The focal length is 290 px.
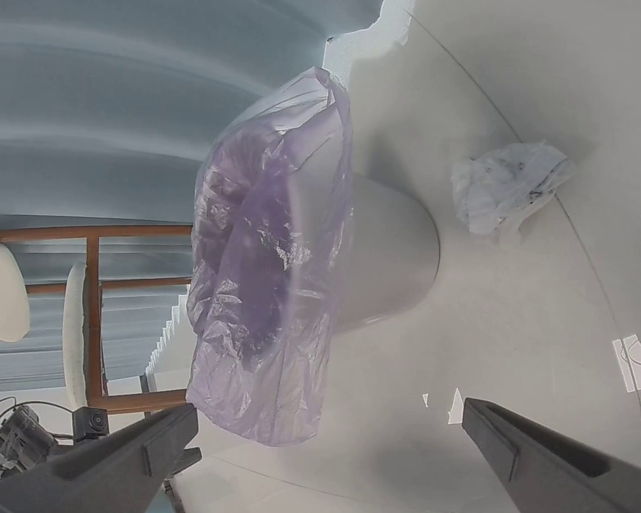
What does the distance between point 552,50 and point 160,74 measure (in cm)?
59.3

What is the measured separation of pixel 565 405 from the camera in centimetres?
21.9

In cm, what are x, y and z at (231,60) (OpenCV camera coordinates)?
(-13.5, -29.1, 37.6)

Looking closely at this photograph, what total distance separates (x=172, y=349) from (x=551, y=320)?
1771 mm

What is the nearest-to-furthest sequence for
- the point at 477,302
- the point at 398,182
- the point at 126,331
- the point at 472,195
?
the point at 472,195, the point at 477,302, the point at 398,182, the point at 126,331

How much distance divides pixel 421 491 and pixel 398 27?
722mm

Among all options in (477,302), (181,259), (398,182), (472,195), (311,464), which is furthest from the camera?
(181,259)

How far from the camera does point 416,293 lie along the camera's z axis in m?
0.347

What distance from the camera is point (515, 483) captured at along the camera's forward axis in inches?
2.16

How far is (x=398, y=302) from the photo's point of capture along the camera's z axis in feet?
1.112

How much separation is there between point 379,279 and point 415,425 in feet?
0.824

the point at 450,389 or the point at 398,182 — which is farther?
the point at 398,182

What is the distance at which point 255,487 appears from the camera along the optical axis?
0.794 m

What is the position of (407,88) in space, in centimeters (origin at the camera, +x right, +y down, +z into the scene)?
(12.3, -24.4, 37.5)

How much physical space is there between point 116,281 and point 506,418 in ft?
3.447

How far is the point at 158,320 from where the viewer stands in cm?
138.2

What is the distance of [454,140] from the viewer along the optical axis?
32.9cm

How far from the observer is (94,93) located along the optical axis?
38.1 cm

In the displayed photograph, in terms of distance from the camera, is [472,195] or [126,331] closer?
[472,195]

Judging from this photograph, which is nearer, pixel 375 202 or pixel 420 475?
pixel 375 202

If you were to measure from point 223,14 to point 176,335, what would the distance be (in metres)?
1.483

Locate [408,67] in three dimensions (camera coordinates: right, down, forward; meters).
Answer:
(0.126, -0.279, 0.369)

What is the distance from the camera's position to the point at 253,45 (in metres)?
0.387
